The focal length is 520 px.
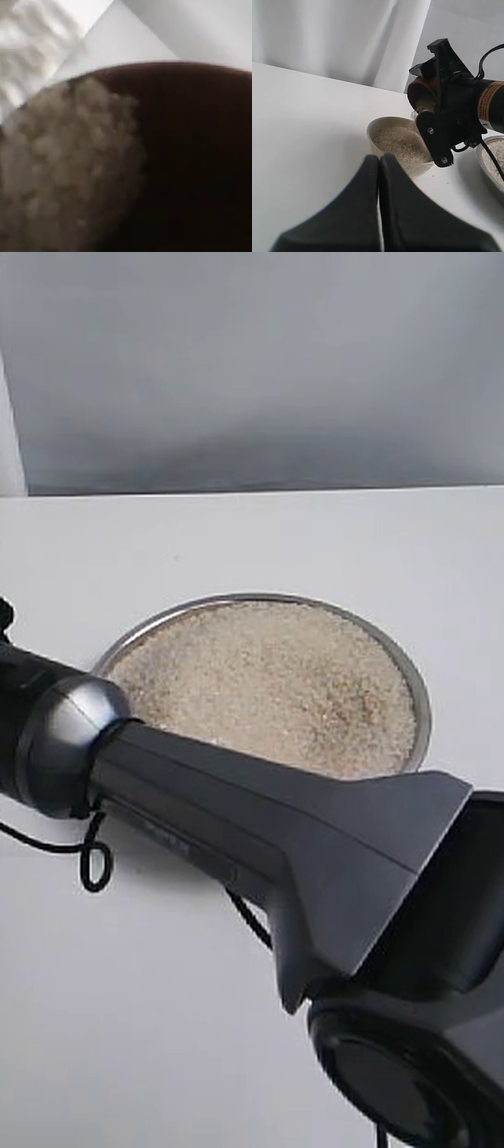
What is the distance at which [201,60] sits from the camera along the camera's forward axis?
1.263ft

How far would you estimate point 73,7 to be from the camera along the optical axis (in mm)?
319

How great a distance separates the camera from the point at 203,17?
1.274ft

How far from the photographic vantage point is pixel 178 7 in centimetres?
39.1

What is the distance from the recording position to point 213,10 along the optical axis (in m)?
0.39

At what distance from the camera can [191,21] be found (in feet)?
1.28
